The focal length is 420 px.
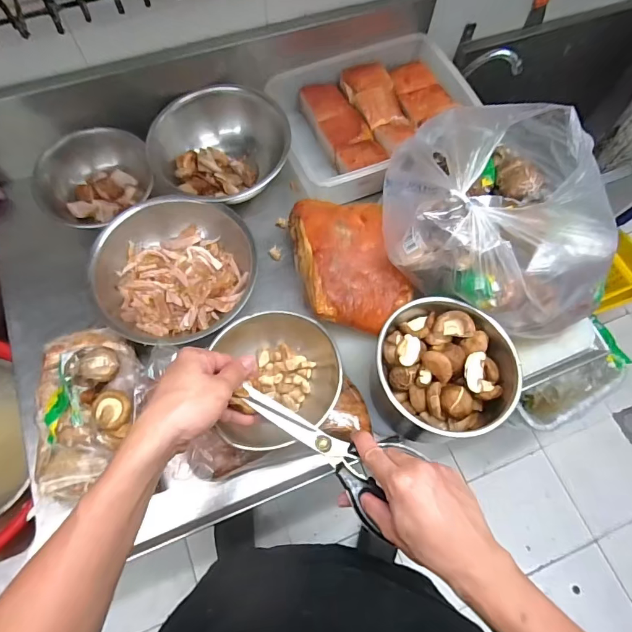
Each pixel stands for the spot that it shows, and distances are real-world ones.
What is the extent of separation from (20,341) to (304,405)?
467mm

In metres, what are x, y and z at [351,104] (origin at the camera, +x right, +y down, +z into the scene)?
(0.067, -0.398, 0.781)

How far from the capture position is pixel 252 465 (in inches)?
21.52

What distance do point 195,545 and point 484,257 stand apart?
125.7 cm

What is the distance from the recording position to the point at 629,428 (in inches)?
57.25

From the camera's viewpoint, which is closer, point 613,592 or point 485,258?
point 485,258

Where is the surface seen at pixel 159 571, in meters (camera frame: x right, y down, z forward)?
(-0.479, 0.779, 1.269)

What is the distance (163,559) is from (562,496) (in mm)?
1301

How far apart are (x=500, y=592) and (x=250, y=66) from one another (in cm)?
86.0

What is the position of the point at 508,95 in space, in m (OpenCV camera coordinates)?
(0.534, -0.612, 1.153)

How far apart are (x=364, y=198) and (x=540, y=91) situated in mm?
763

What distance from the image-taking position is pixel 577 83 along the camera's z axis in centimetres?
127.9

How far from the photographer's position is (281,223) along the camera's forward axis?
2.415 feet

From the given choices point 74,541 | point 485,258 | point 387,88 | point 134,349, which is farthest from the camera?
point 387,88

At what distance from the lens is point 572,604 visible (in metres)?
1.27

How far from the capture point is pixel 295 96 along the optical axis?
2.577ft

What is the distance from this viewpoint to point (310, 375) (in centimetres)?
55.5

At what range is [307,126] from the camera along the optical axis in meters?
0.80

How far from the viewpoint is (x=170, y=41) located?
0.69m

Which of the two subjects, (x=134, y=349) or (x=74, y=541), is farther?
(x=134, y=349)

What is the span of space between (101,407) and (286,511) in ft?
3.04

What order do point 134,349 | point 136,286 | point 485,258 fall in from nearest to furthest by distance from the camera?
point 485,258, point 134,349, point 136,286

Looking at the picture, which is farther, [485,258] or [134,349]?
[134,349]
